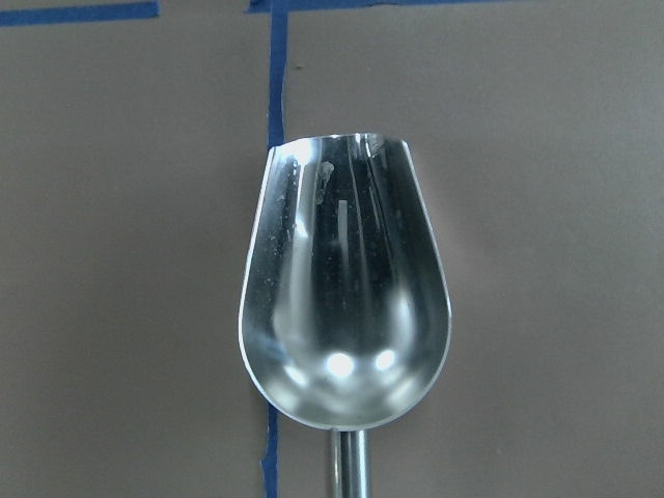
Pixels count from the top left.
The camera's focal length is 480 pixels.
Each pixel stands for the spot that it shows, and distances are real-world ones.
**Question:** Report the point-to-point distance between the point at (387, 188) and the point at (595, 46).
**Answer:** Roughly 13.1 centimetres

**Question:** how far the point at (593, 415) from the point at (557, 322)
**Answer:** Roughly 5.1 centimetres

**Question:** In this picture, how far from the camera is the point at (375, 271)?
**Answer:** Roughly 24.9 centimetres

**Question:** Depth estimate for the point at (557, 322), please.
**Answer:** Roughly 25.0 centimetres

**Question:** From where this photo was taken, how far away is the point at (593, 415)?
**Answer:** Roughly 24.7 centimetres

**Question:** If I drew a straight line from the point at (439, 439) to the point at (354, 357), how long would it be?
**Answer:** Roughly 6.5 centimetres

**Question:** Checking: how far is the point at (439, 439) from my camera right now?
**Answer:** Roughly 25.5 centimetres

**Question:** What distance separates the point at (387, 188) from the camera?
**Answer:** Roughly 25.4 centimetres

